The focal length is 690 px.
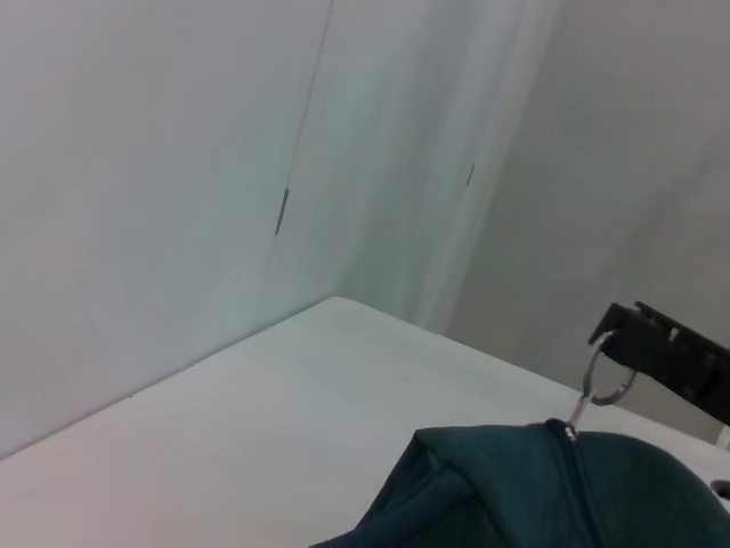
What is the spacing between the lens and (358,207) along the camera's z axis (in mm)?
808

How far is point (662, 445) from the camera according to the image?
28.83 inches

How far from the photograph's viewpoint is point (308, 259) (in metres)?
0.727

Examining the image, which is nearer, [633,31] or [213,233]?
[213,233]

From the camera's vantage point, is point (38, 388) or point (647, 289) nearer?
point (38, 388)

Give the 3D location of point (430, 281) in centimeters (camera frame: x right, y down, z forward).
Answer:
(14.1, 0.7, 133.1)

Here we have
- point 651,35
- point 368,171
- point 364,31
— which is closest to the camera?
point 364,31

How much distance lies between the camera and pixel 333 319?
2.568ft

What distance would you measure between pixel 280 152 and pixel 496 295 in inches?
46.78

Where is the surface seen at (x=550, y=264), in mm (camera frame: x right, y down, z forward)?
(451, -32, 1628)

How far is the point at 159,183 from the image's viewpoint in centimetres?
44.1

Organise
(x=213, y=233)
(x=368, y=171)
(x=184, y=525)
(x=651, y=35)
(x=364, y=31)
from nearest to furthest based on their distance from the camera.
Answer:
(x=184, y=525) → (x=213, y=233) → (x=364, y=31) → (x=368, y=171) → (x=651, y=35)

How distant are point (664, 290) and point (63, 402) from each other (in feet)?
4.668

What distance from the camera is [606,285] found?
1.600m

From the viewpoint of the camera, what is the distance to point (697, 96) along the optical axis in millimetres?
1459

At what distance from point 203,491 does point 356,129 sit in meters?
0.402

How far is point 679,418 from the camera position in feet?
5.319

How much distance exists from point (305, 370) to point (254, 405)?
94 millimetres

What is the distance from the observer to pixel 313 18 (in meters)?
0.539

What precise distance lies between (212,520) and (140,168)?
8.52 inches

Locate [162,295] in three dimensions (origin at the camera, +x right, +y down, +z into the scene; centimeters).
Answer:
(-13.9, 1.2, 49.7)

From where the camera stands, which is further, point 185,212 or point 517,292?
point 517,292

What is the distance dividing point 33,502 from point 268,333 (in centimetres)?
32.0
